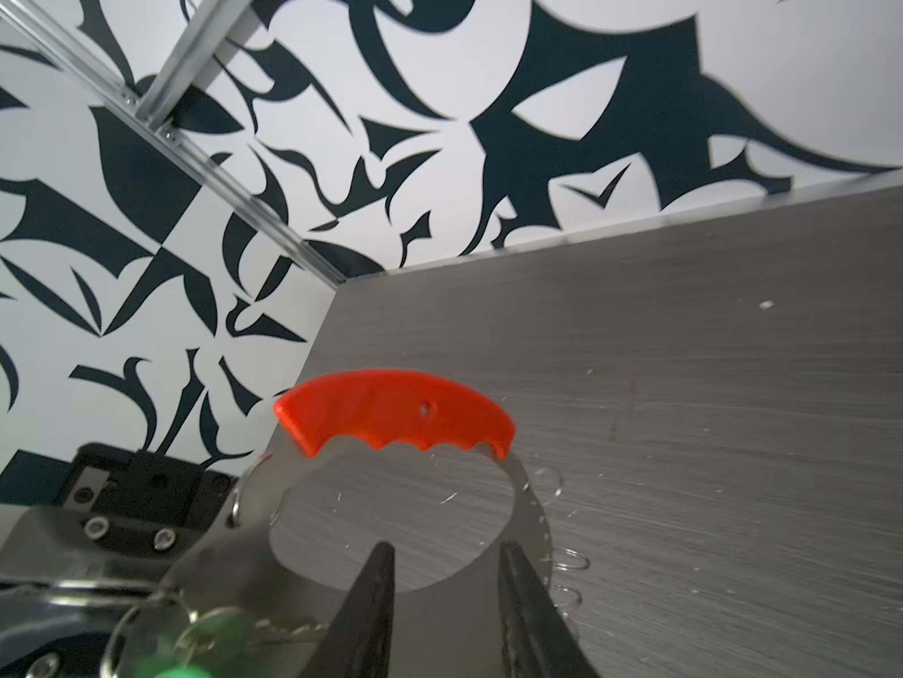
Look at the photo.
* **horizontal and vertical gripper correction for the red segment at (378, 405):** Left 22 millimeters, then up 12 millimeters
